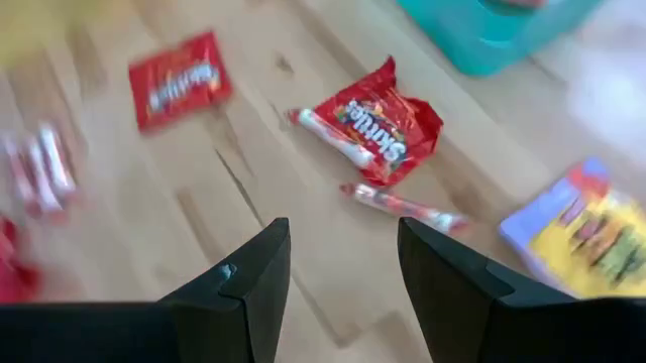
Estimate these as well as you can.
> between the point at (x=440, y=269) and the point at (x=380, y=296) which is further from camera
the point at (x=380, y=296)
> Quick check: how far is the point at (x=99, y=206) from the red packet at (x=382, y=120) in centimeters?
22.2cm
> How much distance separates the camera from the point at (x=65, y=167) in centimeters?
26.0cm
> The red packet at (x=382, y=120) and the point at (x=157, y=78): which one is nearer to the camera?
the red packet at (x=382, y=120)
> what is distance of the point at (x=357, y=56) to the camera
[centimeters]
26.1cm
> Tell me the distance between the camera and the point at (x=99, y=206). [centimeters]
25.1cm
